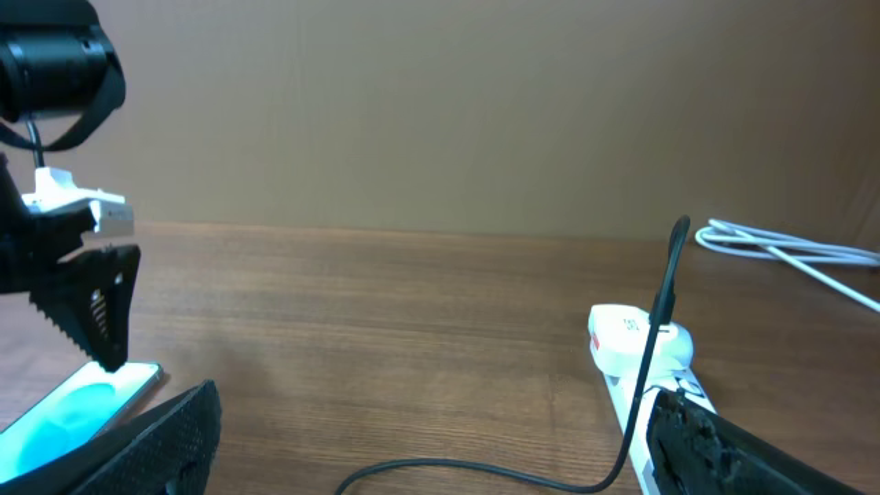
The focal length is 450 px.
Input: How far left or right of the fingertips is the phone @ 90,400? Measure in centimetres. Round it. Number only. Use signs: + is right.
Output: -26
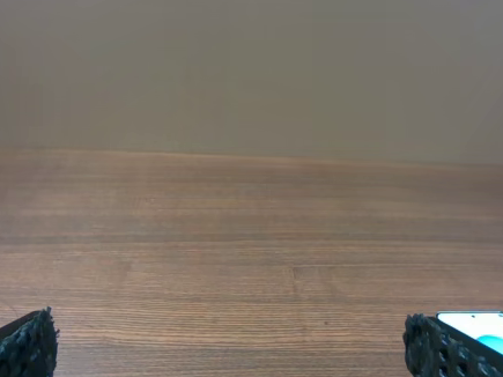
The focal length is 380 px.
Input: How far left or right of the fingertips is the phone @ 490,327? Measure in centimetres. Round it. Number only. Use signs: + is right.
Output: 22
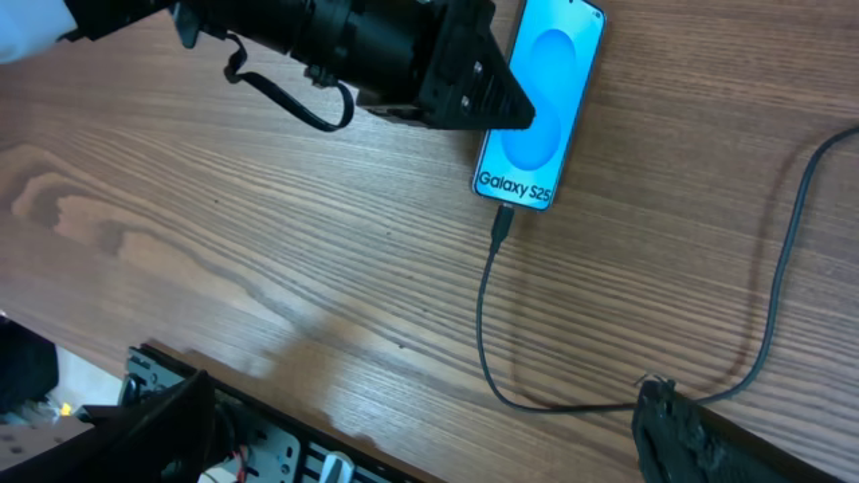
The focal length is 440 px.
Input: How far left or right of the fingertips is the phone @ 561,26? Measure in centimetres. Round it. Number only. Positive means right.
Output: 9
